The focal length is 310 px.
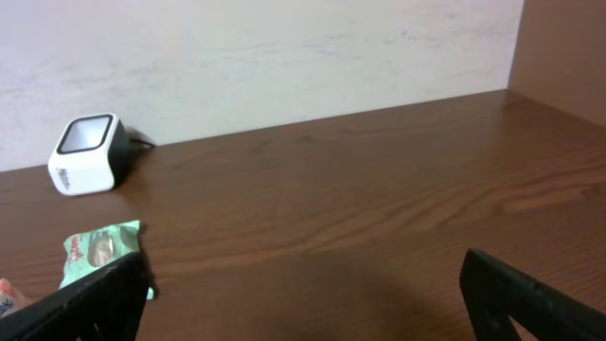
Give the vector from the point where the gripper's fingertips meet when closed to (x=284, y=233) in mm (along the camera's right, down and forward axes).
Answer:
(-17, 36, 244)

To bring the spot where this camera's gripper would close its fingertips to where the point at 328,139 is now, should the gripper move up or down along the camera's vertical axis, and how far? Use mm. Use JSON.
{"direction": "up", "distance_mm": 84}

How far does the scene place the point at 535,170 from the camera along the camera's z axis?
15.09 inches

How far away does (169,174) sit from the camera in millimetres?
477

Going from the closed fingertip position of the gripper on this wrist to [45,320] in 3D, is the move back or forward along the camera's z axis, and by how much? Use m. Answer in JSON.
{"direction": "back", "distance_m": 0.034}

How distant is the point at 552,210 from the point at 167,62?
22.09 inches

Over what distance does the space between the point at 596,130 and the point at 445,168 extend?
0.251 m

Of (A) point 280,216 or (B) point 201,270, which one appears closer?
(B) point 201,270

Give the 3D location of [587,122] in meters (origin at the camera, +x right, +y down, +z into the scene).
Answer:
(0.443, -0.072, 0.469)

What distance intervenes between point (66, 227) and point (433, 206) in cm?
45.8

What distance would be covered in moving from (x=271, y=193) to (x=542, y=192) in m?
0.318

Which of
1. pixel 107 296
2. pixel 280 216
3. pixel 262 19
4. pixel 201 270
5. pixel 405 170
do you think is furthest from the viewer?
pixel 262 19

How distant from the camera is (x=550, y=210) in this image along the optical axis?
320mm

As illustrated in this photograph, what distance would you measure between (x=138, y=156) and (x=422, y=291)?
0.501 metres

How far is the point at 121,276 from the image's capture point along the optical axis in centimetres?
8.3

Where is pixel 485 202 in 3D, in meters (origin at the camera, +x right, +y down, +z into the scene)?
(0.208, 0.037, 0.343)

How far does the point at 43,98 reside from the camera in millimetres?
504

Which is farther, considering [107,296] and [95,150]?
[95,150]

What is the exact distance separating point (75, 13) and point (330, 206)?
18.51 inches

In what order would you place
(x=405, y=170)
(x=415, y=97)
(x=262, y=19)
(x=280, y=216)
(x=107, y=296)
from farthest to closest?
(x=415, y=97), (x=262, y=19), (x=405, y=170), (x=280, y=216), (x=107, y=296)

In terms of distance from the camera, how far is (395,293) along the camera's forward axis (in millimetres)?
260

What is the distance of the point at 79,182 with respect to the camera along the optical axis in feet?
1.450

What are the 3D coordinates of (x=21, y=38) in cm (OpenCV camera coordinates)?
(-42.1, -19.7, 46.0)

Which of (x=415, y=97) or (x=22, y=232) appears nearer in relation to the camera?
(x=22, y=232)

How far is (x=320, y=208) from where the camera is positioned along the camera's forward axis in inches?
14.49

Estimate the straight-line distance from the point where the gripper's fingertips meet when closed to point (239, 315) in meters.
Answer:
0.195

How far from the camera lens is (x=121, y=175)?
1.584 ft
